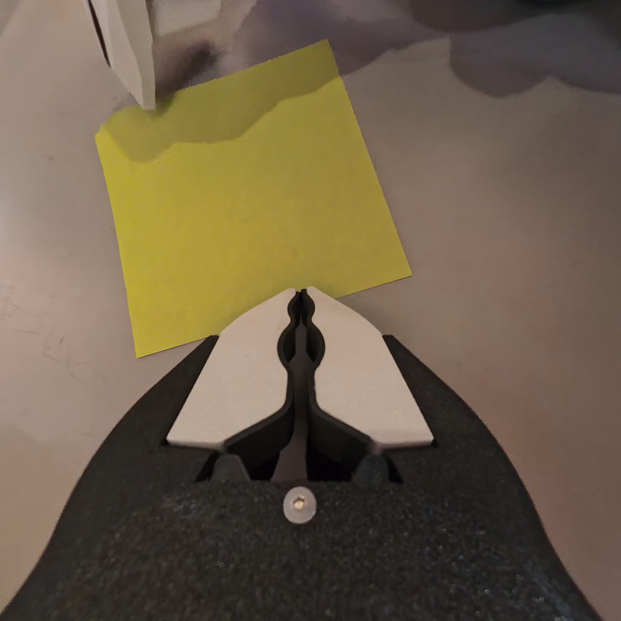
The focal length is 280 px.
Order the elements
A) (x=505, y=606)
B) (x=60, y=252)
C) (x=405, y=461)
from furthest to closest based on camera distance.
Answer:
(x=60, y=252) > (x=405, y=461) > (x=505, y=606)

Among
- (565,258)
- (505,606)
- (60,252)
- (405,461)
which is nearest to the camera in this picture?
(505,606)

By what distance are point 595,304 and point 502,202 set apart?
0.064 m

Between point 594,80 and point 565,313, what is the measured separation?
12.4 centimetres

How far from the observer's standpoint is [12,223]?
172mm

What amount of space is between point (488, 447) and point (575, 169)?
0.520ft

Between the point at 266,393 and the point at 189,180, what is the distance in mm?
147

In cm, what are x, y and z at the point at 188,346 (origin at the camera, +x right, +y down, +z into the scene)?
(-6.7, 2.0, 14.9)

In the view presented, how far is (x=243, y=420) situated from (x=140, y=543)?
0.092 feet

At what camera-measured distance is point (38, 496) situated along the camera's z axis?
143 mm

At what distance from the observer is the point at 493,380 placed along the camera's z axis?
131 millimetres

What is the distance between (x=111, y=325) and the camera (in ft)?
0.508

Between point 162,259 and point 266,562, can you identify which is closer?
point 266,562

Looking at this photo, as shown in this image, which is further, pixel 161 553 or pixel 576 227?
pixel 576 227

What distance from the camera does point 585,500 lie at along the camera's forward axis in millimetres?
120

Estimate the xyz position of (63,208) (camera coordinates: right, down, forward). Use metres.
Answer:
(-0.155, -0.064, 0.170)

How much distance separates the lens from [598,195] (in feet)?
0.455

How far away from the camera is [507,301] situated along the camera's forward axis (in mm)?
136

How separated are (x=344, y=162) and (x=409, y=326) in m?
0.097

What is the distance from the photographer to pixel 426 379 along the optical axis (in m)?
0.079

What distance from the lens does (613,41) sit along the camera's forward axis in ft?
0.491

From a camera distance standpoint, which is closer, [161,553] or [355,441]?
[161,553]

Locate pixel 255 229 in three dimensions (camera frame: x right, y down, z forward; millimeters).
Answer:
(-31, -46, 155)
